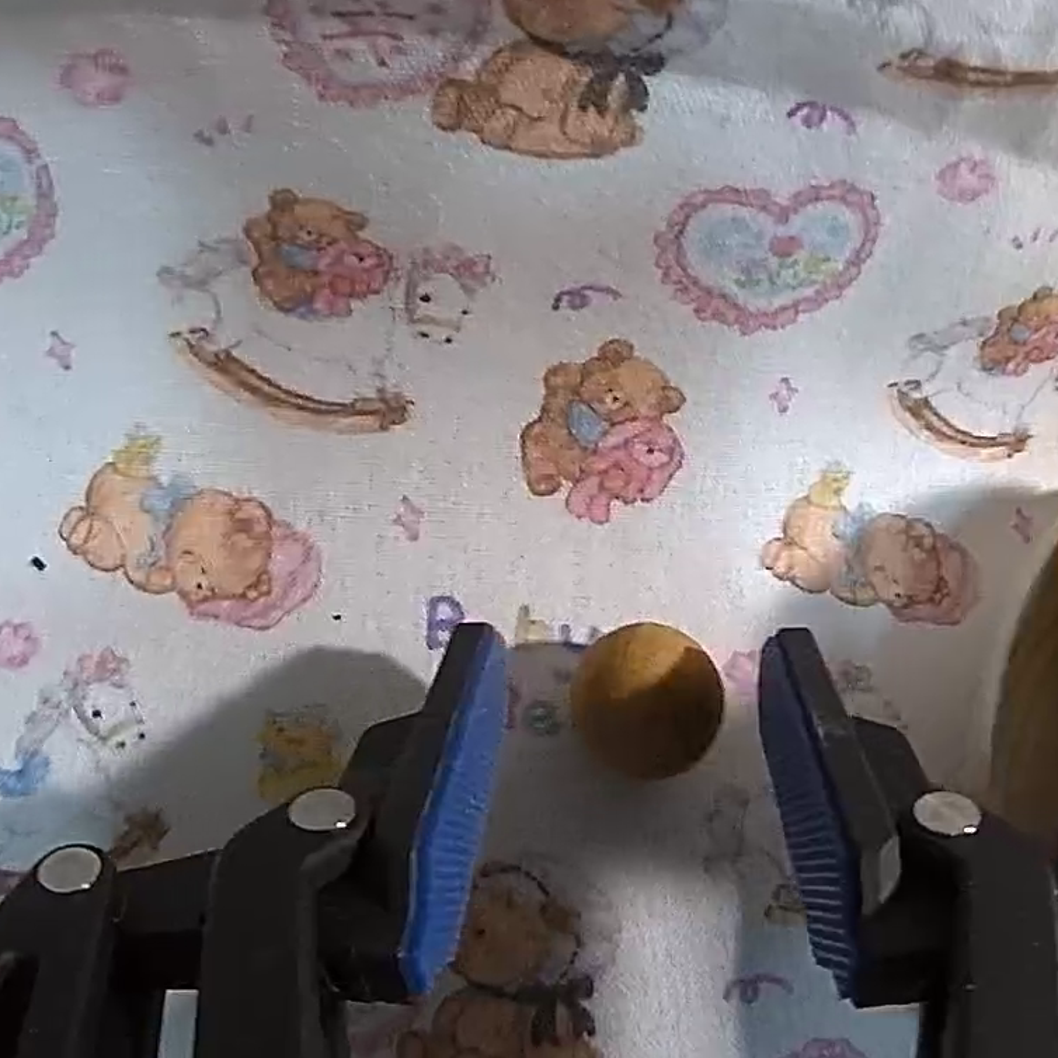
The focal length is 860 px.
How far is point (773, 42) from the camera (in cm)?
10.3
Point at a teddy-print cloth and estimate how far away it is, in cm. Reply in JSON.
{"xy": [279, 138], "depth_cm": 10.6}
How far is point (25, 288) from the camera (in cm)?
11.6
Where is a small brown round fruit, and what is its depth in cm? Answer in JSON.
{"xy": [646, 689], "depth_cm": 12.2}
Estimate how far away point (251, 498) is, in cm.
14.1
